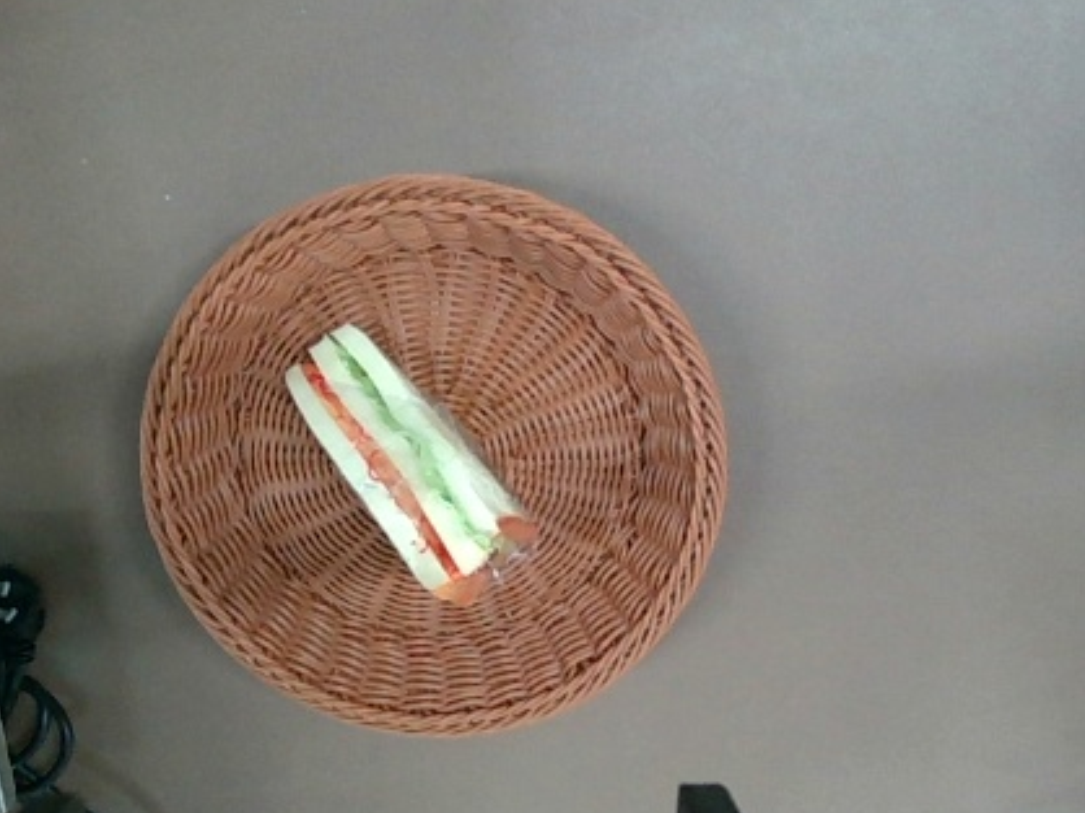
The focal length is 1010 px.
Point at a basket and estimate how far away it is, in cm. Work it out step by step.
Location: (216, 557)
Opposite edges: (141, 454), (725, 454)
Size in pixels = 725 - 141 = 584 px
True size: about 28.9 cm
Depth = focal length * true size / size in pixels = 1010 * 28.9 / 584 = 50.0 cm
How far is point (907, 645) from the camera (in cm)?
59.9
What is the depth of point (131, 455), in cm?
55.5
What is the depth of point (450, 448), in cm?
46.3
